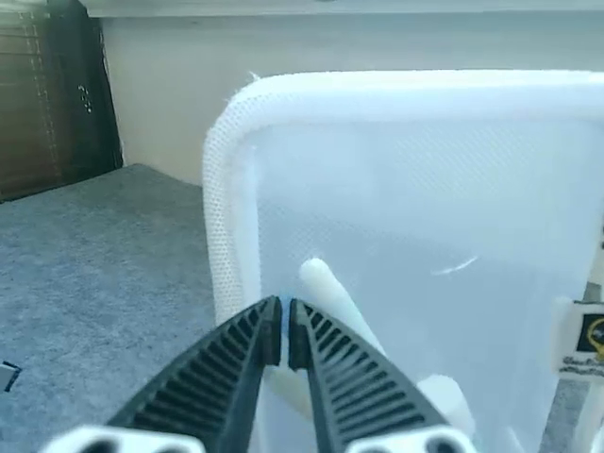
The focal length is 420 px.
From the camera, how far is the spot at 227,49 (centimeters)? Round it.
56 cm
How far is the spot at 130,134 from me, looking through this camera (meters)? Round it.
0.73 m
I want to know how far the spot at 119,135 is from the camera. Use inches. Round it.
30 in
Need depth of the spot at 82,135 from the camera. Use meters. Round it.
0.74 m
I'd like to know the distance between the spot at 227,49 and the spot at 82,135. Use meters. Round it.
0.35 m
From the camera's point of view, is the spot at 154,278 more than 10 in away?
Yes
